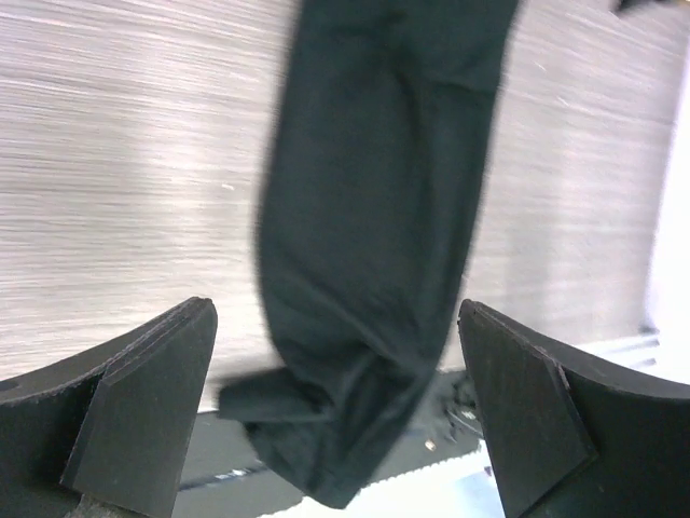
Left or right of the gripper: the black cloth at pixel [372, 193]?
Right
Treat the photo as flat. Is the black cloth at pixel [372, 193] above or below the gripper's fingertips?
Above
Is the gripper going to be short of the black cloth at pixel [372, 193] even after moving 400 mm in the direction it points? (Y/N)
N
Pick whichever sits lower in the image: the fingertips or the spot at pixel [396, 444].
The spot at pixel [396, 444]
